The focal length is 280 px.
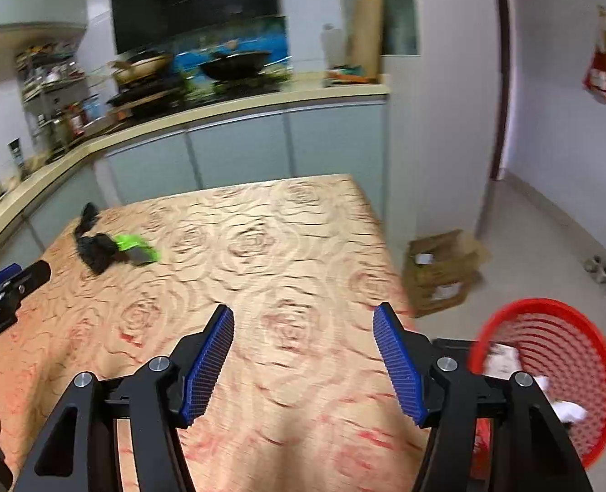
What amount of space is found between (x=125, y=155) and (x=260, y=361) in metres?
1.014

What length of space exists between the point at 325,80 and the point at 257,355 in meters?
1.124

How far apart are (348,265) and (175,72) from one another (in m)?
1.353

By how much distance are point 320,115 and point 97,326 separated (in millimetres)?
922

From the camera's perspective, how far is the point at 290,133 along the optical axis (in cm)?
94.7

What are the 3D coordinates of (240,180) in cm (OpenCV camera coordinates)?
(-23.8, -24.5, 101.9)

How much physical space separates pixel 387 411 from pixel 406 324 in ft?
0.277

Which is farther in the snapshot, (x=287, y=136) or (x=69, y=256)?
(x=287, y=136)

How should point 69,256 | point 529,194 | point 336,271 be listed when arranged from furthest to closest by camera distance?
point 529,194 → point 69,256 → point 336,271

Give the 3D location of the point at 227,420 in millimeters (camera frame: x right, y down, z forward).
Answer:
(-57, 134, 178)

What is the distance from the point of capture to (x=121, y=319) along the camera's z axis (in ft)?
0.870

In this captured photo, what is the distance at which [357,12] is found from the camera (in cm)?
86.4

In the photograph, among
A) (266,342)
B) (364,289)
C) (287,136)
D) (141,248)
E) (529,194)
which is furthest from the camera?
(529,194)

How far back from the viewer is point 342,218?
37.9cm

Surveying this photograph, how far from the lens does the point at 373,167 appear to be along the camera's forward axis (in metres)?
1.074

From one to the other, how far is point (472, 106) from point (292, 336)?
87.9 centimetres

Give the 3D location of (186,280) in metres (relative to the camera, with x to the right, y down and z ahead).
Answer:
(-0.138, 0.042, 0.311)

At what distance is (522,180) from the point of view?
5.430 ft

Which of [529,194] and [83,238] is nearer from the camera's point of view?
[83,238]

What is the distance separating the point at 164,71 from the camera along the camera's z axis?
0.925 meters

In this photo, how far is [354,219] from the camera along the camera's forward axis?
37.6 cm

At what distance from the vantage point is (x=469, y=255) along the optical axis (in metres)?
0.893
